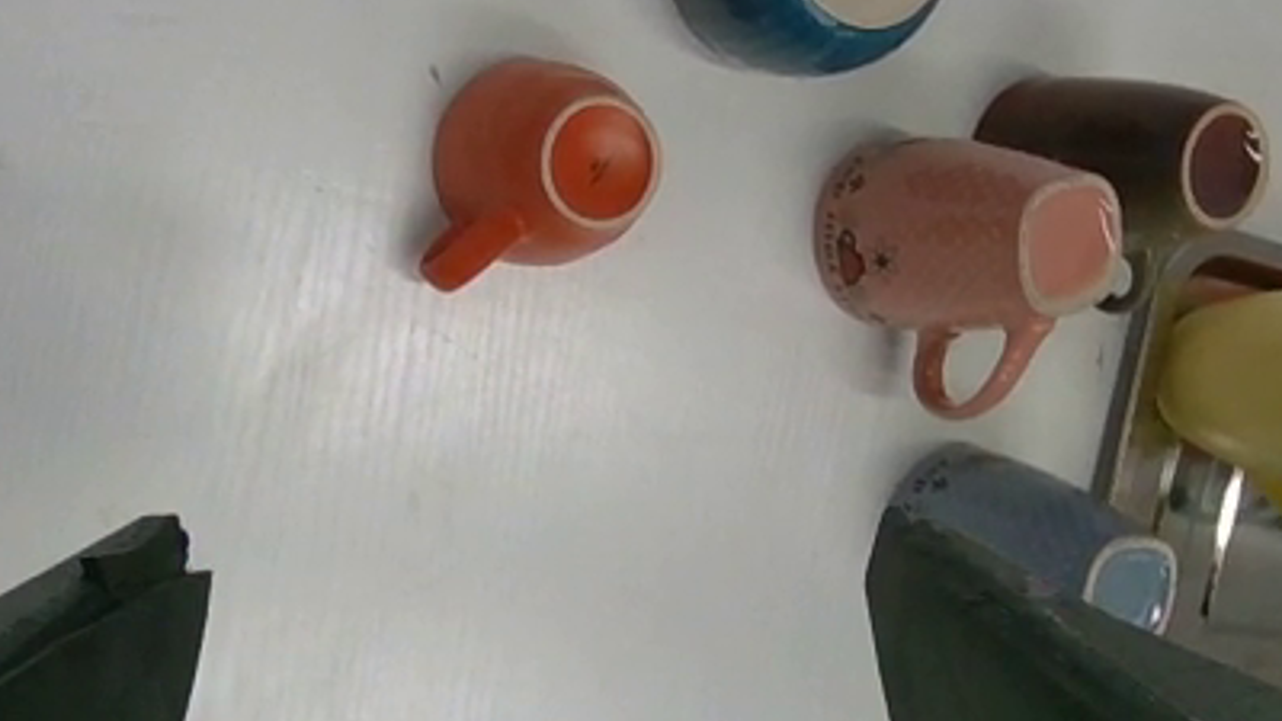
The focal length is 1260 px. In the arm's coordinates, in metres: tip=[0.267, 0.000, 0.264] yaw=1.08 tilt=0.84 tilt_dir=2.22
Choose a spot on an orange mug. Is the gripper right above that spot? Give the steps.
Orange mug: at (546, 155)
Where the gripper would land: (192, 339)
Offset right in the picture: about 0.088 m
Offset up in the picture: about 0.053 m
Picture right, in the arm's axes = (cos(yaw), sin(yaw)) = (cos(1.08), sin(1.08)) = (0.471, 0.882)
Picture up, in the arm's axes = (-sin(yaw), cos(yaw)) = (-0.882, 0.471)
Move = offset right * picture right + offset up * picture up = 0.088 * (0.471, 0.882) + 0.053 * (-0.882, 0.471) = (-0.005, 0.103) m
Target = tip + move = (0.267, 0.000) + (-0.005, 0.103) = (0.262, 0.103) m
Length of the move = sqrt((-0.005)^2 + 0.103^2) = 0.103 m
Lined up (within 0.02 m)? 0.103 >= 0.02, so no
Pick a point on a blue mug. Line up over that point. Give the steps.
Blue mug: at (1072, 546)
Where the gripper would land: (192, 339)
Offset right in the picture: about 0.272 m
Offset up in the picture: about -0.074 m
Picture right, in the arm's axes = (cos(yaw), sin(yaw)) = (cos(1.08), sin(1.08)) = (0.471, 0.882)
Picture up, in the arm's axes = (-sin(yaw), cos(yaw)) = (-0.882, 0.471)
Move = offset right * picture right + offset up * picture up = 0.272 * (0.471, 0.882) + (-0.074) * (-0.882, 0.471) = (0.193, 0.205) m
Target = tip + move = (0.267, 0.000) + (0.193, 0.205) = (0.460, 0.205) m
Length of the move = sqrt(0.193^2 + 0.205^2) = 0.282 m
Already lined up (within 0.02 m)? 0.282 >= 0.02, so no
